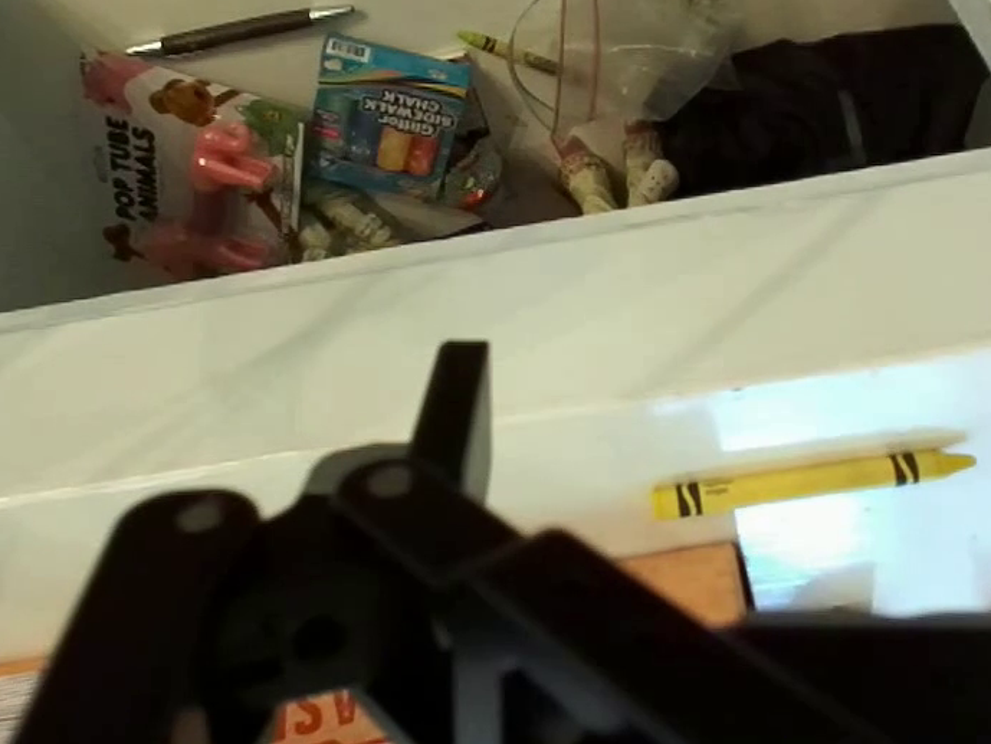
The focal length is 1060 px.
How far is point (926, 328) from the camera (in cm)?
27.0
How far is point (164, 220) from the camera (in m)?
0.71
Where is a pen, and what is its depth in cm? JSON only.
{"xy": [258, 28], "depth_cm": 61.5}
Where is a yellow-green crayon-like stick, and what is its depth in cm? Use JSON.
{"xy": [706, 495], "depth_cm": 29.2}
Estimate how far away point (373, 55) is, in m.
0.62
